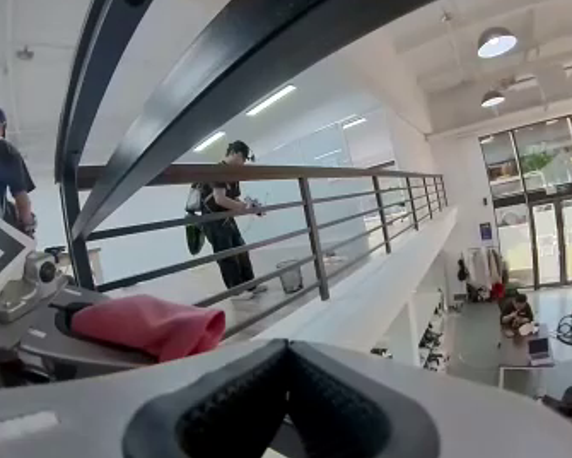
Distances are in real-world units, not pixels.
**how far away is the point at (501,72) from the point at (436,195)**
318.9 centimetres.

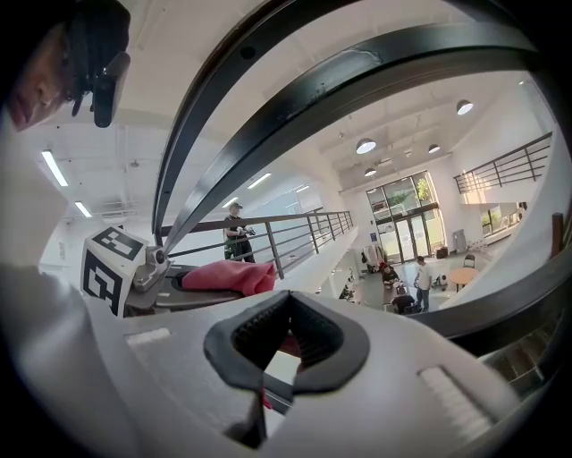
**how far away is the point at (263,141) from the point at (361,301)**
576.8 centimetres.

